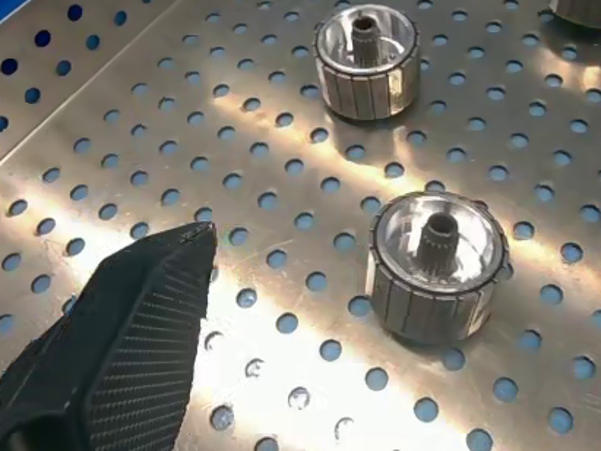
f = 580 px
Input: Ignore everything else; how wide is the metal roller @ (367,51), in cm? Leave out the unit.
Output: 3.8
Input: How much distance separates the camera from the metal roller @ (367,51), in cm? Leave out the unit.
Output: 21.2
